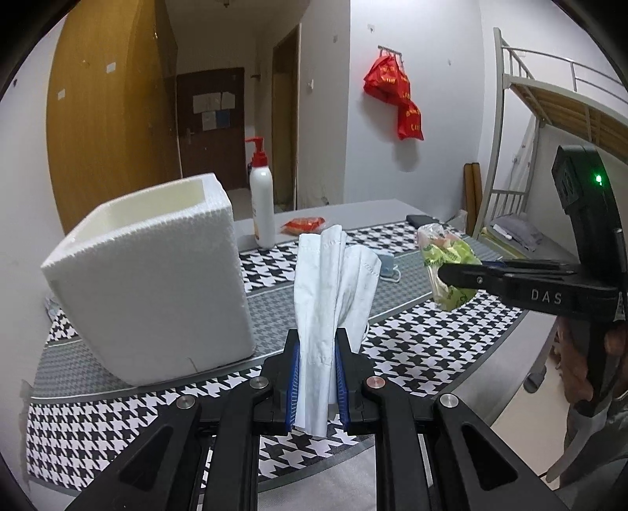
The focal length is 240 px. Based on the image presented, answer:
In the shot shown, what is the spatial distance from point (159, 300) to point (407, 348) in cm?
25.2

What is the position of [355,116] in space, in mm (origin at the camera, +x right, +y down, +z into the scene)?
(237, -943, 1214)

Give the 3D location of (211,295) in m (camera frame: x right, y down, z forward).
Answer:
(-0.083, 0.017, 0.180)

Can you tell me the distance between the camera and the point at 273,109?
7.407ft

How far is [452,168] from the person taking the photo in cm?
176.7

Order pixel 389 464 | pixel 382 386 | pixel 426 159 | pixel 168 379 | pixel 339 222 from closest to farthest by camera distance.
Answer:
pixel 389 464, pixel 382 386, pixel 168 379, pixel 339 222, pixel 426 159

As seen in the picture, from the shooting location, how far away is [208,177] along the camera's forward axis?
0.836 feet

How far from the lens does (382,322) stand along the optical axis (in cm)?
28.9

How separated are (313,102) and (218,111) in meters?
2.251

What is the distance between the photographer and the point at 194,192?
0.266 meters

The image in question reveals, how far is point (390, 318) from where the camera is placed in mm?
294

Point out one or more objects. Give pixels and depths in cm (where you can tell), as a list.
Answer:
- bunk bed [550, 117]
- packet [448, 256]: 18.5 cm
- folded white tissue [334, 283]: 12.9 cm
- white foam box [156, 275]: 14.8 cm

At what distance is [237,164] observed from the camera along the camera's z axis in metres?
3.410

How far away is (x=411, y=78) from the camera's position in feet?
3.831

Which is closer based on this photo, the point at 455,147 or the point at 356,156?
the point at 356,156

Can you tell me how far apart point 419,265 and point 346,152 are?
1182mm

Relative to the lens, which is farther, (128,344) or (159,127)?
(159,127)

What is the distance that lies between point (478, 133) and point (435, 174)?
2.615 feet
